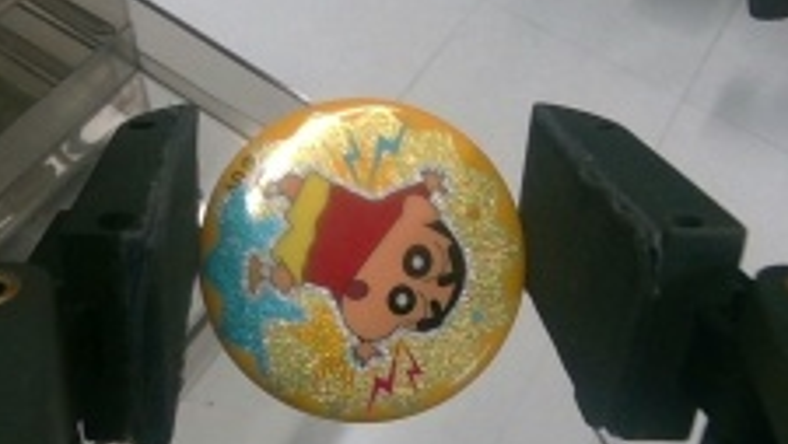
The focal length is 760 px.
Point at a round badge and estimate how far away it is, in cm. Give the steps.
Location: (358, 222)
Edges: (362, 99), (362, 417)
Apparent span = 417 − 99 = 318 px
Actual span ≈ 4.2 cm
Distance = focal length × actual span ÷ apparent span = 760 × 4.2 ÷ 318 = 10.0 cm
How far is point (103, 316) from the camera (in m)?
0.082
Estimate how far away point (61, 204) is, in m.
0.216
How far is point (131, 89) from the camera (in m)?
0.217
